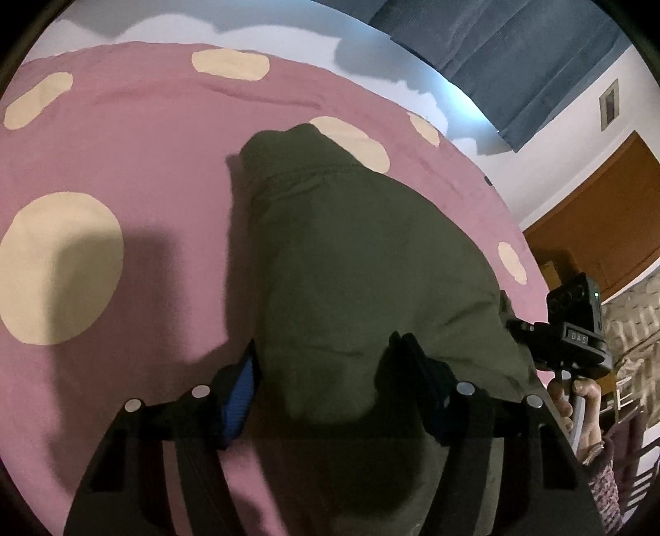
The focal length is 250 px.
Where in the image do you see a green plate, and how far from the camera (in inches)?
no green plate in view
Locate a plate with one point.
not found
